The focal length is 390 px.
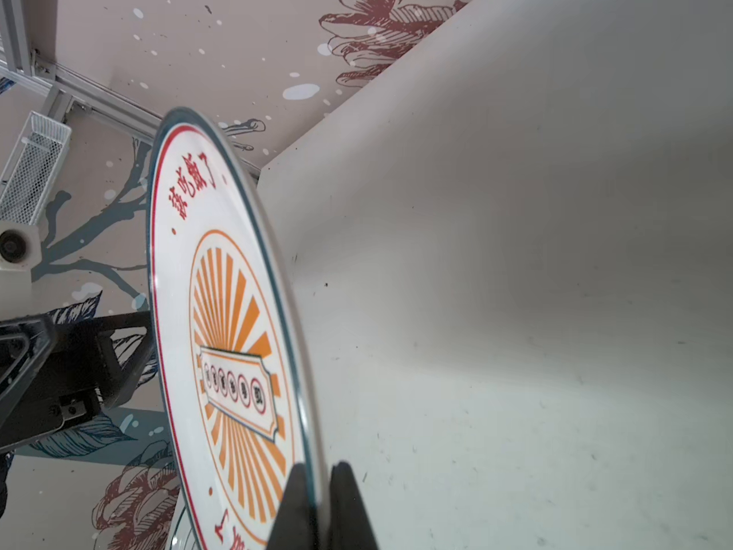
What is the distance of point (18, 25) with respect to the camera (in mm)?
447

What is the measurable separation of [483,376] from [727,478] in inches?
4.43

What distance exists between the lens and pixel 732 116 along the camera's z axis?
20.3cm

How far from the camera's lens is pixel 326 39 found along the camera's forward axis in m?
0.470

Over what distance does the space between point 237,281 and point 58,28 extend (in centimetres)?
64.7

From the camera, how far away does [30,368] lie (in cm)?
17.2

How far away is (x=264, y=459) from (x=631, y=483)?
0.168 meters

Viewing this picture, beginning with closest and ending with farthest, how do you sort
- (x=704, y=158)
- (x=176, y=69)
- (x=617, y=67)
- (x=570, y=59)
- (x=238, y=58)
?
(x=704, y=158) → (x=617, y=67) → (x=570, y=59) → (x=238, y=58) → (x=176, y=69)

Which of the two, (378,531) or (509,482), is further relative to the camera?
(378,531)

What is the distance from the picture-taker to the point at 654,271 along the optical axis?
208 millimetres

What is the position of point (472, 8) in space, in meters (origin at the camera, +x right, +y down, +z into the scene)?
(0.100, -0.241, 0.377)

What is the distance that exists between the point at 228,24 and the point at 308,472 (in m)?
0.545

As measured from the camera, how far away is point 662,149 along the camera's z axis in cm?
22.1

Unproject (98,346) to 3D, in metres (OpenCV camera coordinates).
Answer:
(-0.193, 0.048, 0.257)

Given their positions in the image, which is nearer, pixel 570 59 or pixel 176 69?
pixel 570 59

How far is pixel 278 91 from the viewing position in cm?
56.6

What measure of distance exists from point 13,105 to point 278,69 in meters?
0.445

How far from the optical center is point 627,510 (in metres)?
0.191

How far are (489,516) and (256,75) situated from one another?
55.9 centimetres

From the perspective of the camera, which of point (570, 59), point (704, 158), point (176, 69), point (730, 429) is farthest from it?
point (176, 69)

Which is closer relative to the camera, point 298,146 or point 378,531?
point 378,531

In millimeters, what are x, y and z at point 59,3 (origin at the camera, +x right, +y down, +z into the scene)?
(-419, -346, 465)

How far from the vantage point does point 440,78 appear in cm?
38.5
